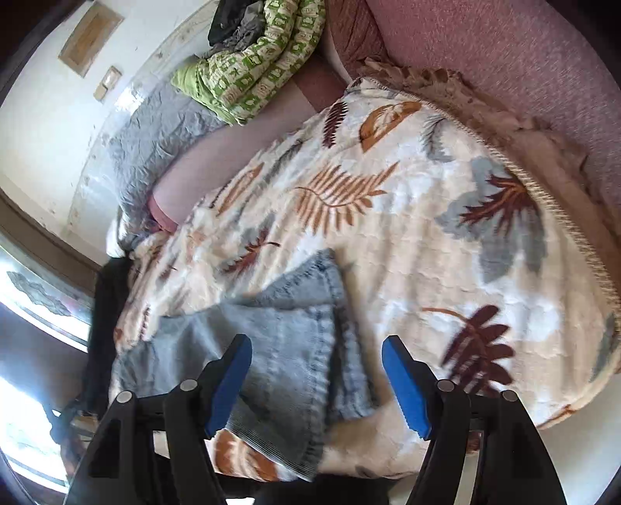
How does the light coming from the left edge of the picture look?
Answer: It is very bright and looks overexposed at the lower left.
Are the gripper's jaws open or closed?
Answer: open
Report the point-to-point distance between the surface at (195,117) and the surface at (276,419). (Unit: mm) A rough figure will do.
Answer: They're about 714 millimetres apart.
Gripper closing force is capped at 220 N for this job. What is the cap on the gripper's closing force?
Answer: 220 N
Which has the larger distance to the camera, the surface at (150,248) or the surface at (195,117)?
Answer: The surface at (150,248), I'd say.
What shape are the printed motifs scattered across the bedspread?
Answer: leaves
